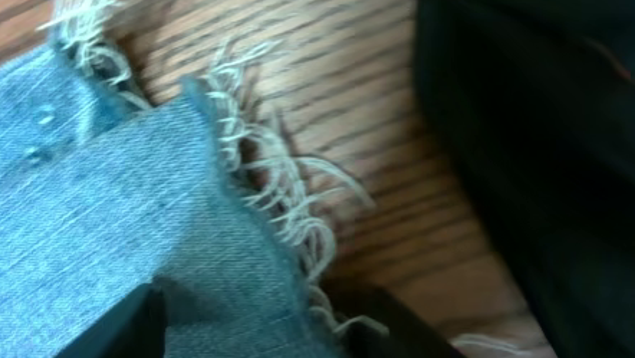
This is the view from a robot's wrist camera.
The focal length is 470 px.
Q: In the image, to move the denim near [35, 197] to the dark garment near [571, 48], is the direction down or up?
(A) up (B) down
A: A
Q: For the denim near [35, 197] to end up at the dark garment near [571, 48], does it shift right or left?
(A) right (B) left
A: A
